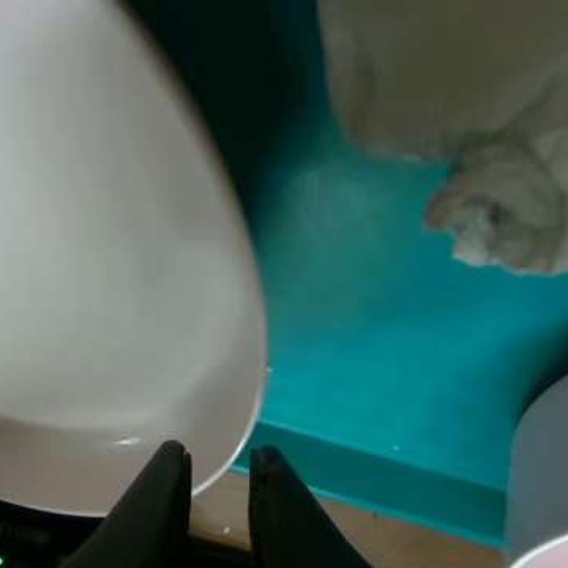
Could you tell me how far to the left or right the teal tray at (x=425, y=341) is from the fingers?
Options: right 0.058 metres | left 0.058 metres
right 0.058 metres
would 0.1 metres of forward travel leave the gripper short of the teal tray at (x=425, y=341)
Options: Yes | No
No
